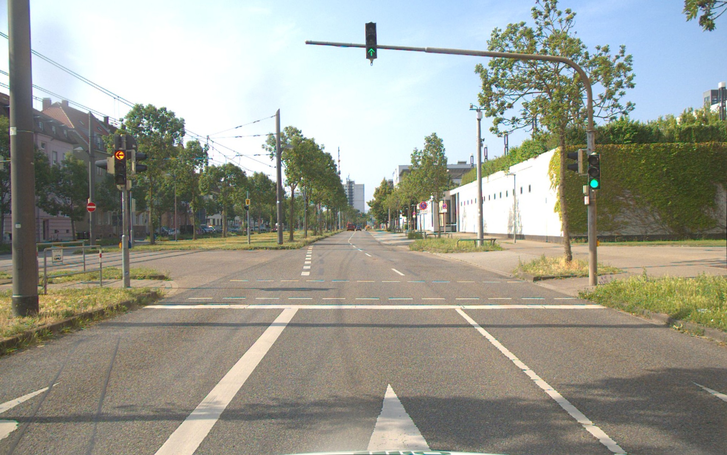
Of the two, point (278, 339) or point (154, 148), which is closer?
point (278, 339)

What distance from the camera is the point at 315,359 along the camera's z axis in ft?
23.1

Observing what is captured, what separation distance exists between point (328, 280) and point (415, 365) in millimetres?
10969

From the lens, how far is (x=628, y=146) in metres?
38.3

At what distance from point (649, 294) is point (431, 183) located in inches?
1453

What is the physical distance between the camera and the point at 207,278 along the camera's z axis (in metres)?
17.9

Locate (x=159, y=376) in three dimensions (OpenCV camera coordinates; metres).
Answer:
(-2.14, 1.49, 6.26)

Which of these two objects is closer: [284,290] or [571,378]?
[571,378]

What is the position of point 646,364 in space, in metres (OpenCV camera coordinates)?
(3.07, 1.48, 6.77)

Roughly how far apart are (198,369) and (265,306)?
502cm

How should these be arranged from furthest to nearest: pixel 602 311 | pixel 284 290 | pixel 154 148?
pixel 154 148
pixel 284 290
pixel 602 311

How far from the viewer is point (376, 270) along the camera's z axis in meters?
21.3

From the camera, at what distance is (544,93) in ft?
59.7

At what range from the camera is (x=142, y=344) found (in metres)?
7.87

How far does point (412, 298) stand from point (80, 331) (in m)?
6.67

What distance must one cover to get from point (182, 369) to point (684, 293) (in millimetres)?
8830

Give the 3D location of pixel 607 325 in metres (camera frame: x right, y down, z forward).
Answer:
(3.70, 1.51, 9.50)

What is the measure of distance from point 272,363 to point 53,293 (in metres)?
7.77

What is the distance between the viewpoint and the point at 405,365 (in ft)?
22.5

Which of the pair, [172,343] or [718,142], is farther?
[718,142]

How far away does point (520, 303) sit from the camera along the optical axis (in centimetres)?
1217

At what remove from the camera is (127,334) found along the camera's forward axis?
28.0 ft

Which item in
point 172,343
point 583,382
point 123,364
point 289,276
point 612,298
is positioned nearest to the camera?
point 583,382
